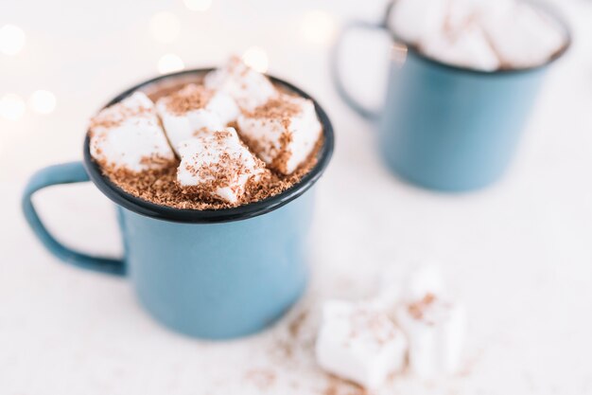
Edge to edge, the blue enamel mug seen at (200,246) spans 0.09 meters.
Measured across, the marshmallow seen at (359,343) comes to 0.03 meters.
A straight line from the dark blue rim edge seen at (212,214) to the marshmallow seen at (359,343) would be 0.07 meters long.
